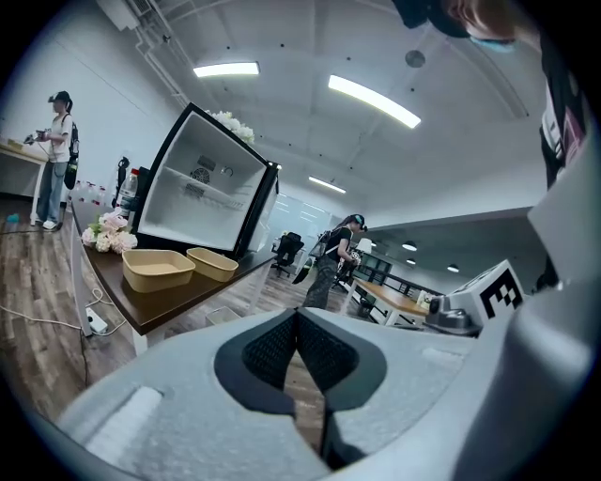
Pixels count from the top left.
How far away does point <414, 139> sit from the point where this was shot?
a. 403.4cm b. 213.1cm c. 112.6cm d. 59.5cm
b
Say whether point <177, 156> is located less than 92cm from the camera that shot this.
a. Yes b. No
a
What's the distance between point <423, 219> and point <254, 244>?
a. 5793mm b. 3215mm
b
